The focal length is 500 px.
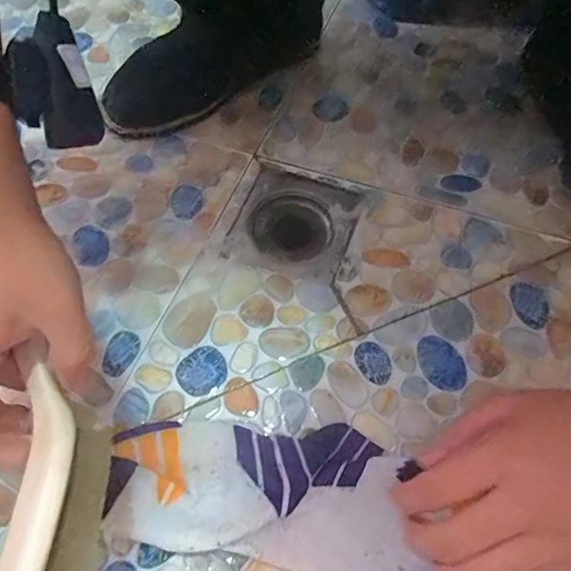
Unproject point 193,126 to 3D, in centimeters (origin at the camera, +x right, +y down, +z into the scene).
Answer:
(-9.1, -15.7, 49.1)

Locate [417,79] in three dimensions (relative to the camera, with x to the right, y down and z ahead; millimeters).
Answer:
(140, -217, 526)

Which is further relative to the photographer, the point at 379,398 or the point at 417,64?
the point at 417,64

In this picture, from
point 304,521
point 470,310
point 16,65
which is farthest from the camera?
point 470,310

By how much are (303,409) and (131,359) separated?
0.132m

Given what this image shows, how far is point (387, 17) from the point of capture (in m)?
0.575

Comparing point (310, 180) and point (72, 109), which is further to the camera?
point (310, 180)

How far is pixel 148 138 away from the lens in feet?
1.579

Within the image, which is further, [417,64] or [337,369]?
[417,64]

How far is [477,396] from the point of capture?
35.5 centimetres

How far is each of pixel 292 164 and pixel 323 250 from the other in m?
0.100

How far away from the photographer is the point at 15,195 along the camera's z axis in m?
0.265

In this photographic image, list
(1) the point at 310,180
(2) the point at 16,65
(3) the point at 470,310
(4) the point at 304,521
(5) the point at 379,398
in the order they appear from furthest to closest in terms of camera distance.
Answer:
(1) the point at 310,180 → (3) the point at 470,310 → (5) the point at 379,398 → (4) the point at 304,521 → (2) the point at 16,65

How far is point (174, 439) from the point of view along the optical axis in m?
0.333

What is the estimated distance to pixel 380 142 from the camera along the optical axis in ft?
1.571

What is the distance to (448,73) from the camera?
52.6 centimetres

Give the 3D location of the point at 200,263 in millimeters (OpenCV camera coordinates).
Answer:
(-70, -18, 413)

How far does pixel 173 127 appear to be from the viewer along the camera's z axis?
1.599 ft

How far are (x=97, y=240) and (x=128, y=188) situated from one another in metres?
0.063

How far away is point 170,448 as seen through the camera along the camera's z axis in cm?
33.0

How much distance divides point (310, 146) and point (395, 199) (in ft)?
0.330

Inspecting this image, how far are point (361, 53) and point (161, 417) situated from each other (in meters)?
0.443

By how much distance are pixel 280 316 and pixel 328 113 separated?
23.3 cm
